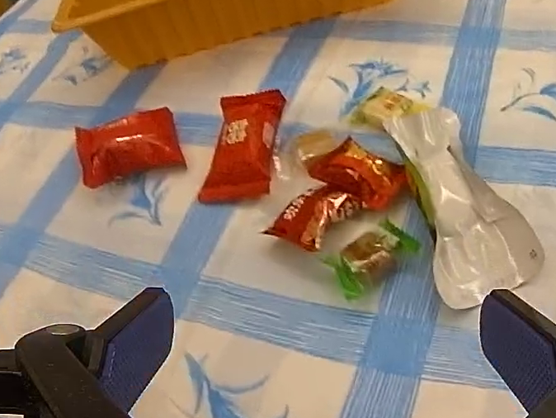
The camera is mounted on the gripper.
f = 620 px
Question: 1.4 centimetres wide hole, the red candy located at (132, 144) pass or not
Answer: No

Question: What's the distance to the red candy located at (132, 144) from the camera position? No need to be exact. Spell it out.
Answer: Thirty-five centimetres

